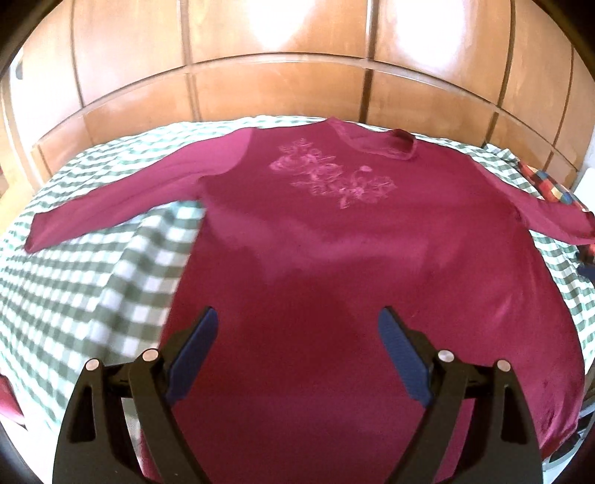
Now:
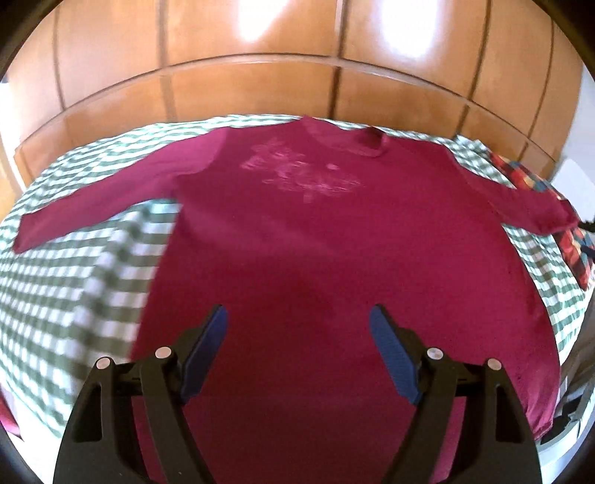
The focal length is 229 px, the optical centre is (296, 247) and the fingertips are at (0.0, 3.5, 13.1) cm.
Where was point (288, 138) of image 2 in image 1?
[316, 140]
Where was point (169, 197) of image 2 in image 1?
[194, 199]
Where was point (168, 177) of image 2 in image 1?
[192, 178]
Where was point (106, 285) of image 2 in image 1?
[125, 296]
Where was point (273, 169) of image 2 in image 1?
[303, 171]
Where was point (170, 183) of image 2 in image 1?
[194, 184]
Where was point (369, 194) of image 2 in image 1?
[398, 199]
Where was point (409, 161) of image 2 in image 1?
[440, 166]
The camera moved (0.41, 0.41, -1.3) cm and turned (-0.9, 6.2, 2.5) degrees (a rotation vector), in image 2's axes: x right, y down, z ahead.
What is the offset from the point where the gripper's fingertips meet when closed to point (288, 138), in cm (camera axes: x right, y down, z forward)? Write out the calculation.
Same point in image 1: (316, 140)
Lens distortion: small
Without the rotation = (316, 140) rotated by (0.9, -6.2, -2.5) degrees = (286, 136)
Parallax in x = 286 − 288 = -2 px, too small to triangulate
Depth by eye ≈ 28.7 cm
Right of the camera ≈ -1.0 cm
Down from the camera ≈ -14.9 cm
From the fingertips = (right, down, depth) − fingertips = (-1.0, -14.9, 28.7) − (0.0, 3.5, 13.1) = (-1.0, -18.4, 15.6) cm
Between the fingers? no
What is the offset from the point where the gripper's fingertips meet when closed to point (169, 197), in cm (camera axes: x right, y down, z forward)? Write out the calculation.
Same point in image 1: (194, 199)
Lens distortion: too large to triangulate
Depth by eye ≈ 21.2 cm
Right of the camera ≈ -13.4 cm
Down from the camera ≈ -5.3 cm
From the fingertips = (right, down, depth) − fingertips = (-13.4, -5.3, 21.2) − (0.0, 3.5, 13.1) = (-13.4, -8.8, 8.1) cm
Between the fingers? no
